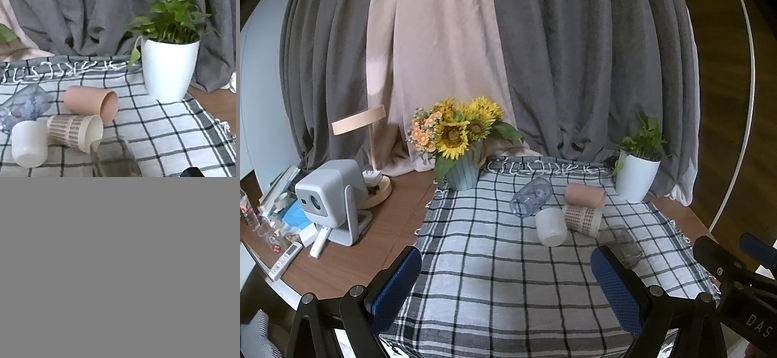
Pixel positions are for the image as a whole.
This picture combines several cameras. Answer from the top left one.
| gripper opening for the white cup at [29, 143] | 7 centimeters |
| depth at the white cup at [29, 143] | 42 centimeters |
